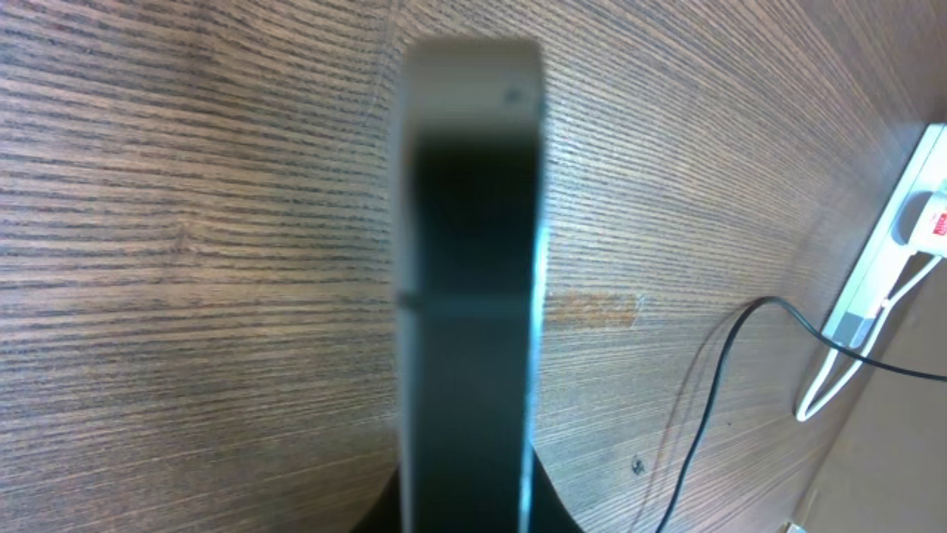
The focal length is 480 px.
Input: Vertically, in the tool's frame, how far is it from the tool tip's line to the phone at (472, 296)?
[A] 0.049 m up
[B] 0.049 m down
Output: [A]
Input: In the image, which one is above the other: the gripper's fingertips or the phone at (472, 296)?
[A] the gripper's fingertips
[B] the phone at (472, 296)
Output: [B]
